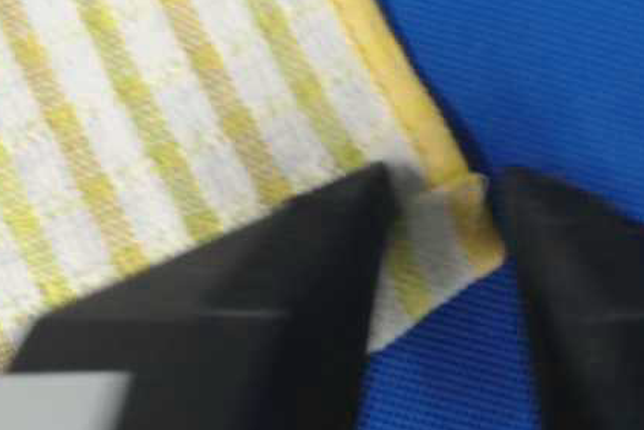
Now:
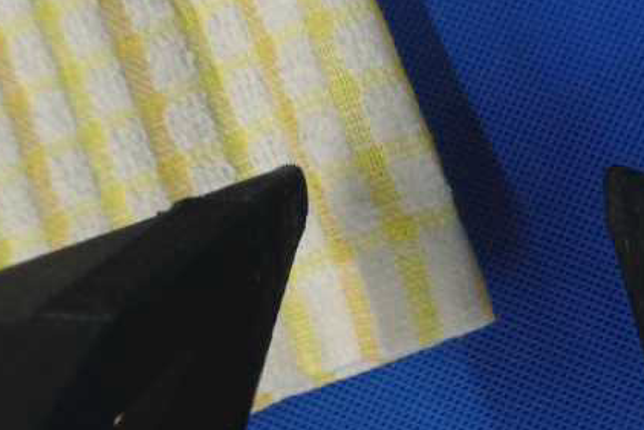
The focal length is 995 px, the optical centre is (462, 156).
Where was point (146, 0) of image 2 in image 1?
out of view
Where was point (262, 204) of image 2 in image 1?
on the gripper
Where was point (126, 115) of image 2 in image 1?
out of view
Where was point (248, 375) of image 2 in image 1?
on the gripper
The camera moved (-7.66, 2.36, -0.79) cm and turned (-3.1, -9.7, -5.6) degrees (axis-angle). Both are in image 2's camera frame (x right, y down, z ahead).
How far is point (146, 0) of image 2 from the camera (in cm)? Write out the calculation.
In image 1: out of view, so can't triangulate
Estimated depth ~ 18.9 cm
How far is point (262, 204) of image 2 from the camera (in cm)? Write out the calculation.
In image 1: it moves with the camera, so can't triangulate
Estimated depth ~ 13.5 cm
